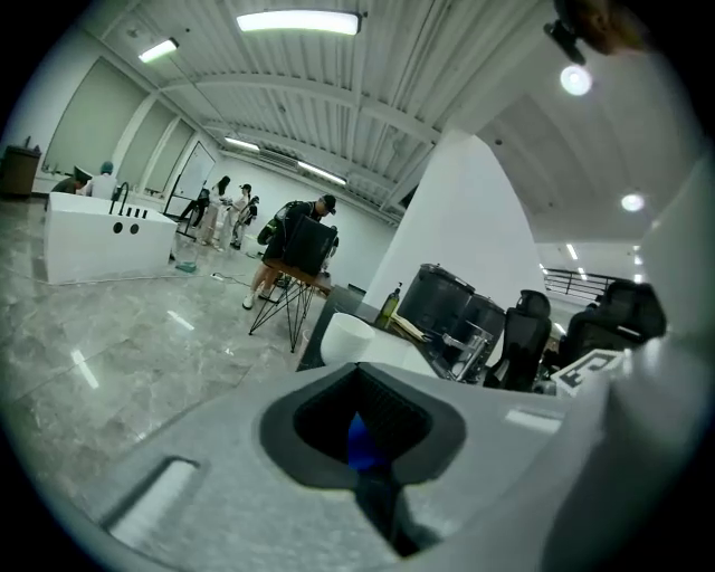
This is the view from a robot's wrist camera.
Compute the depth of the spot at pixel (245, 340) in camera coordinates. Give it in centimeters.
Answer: About 138 cm from the camera.
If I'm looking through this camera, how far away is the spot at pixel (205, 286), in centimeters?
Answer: 175 cm, roughly.
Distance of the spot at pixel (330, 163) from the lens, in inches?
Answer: Looks like 130 in.
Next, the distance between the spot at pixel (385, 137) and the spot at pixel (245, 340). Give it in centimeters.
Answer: My estimate is 326 cm.
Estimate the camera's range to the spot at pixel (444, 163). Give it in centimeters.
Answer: 129 cm.
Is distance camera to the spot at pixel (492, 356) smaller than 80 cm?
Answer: no
